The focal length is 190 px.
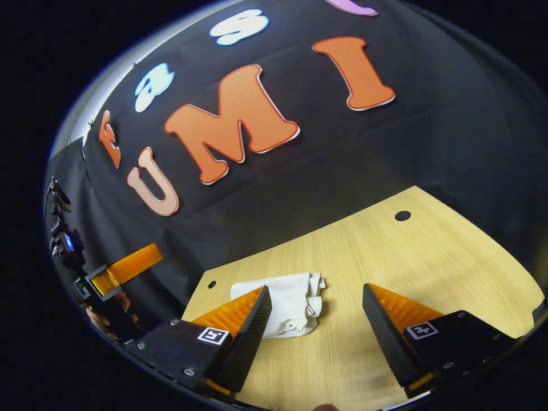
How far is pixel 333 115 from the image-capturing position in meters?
0.442

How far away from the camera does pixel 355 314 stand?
28.9 centimetres

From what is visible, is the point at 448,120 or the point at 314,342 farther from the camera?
the point at 448,120

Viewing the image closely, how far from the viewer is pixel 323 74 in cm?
37.1

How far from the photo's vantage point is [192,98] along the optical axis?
1.397 ft

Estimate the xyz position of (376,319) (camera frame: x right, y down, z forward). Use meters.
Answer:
(0.062, 0.086, 0.082)

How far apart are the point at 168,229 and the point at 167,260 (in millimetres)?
213

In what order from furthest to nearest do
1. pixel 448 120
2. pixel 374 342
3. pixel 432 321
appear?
pixel 448 120
pixel 374 342
pixel 432 321

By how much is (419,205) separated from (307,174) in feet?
1.263

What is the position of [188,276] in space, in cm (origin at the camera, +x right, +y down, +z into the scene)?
(-49.2, 42.8, 85.8)

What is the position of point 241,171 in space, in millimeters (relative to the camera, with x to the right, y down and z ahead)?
(-107, -121, 564)

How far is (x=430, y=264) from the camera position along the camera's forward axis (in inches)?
10.48

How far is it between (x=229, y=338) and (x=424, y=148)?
2.410 feet

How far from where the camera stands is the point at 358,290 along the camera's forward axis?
0.342 meters

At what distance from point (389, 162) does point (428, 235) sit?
0.310m

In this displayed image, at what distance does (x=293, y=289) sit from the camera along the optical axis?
1.255 feet

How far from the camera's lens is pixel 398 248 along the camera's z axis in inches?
14.69

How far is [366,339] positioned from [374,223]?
1.335 feet

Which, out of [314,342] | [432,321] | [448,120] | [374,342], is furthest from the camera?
[448,120]

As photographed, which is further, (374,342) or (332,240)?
(332,240)

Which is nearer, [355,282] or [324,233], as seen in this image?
[355,282]

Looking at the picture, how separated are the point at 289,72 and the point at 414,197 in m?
0.609

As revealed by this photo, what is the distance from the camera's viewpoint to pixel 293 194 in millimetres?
603
